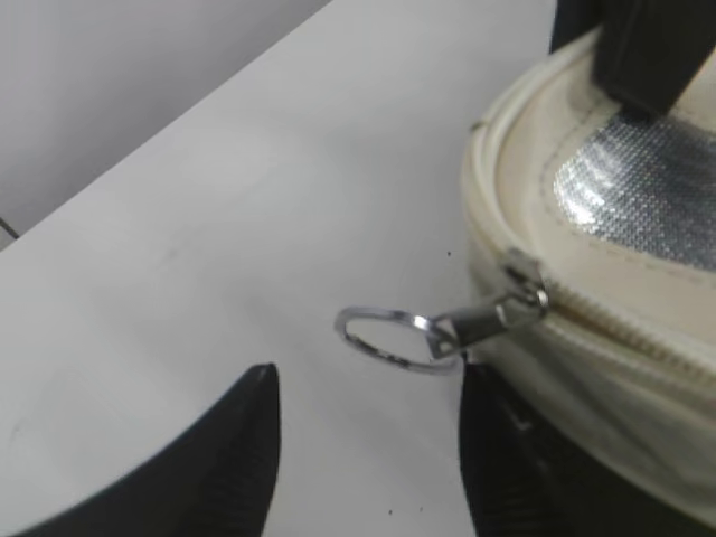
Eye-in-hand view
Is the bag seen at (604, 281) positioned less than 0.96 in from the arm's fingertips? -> No
